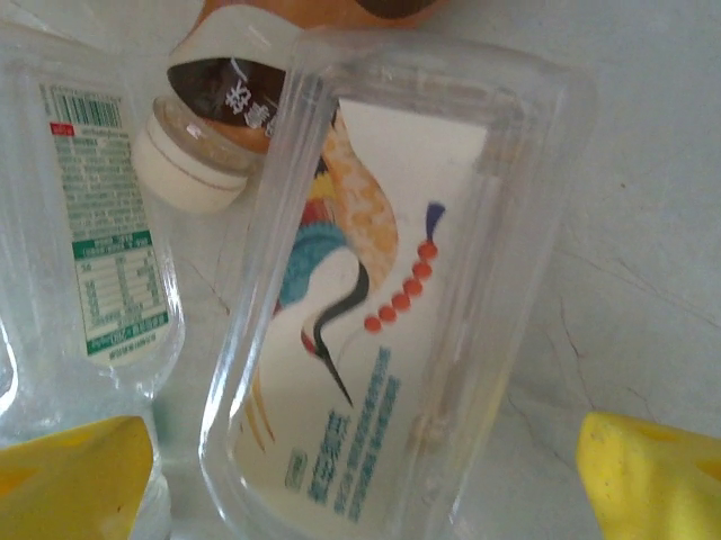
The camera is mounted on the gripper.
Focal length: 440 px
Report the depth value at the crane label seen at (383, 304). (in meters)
Looks like 0.073 m.

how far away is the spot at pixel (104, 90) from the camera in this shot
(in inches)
4.9 in or so.

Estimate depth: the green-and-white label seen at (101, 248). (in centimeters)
Approximately 11.9 cm.

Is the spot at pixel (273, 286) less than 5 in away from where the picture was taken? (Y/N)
Y

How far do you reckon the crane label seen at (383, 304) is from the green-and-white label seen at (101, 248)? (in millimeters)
Roughly 87 mm in a straight line.

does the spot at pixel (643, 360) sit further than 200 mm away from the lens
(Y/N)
N

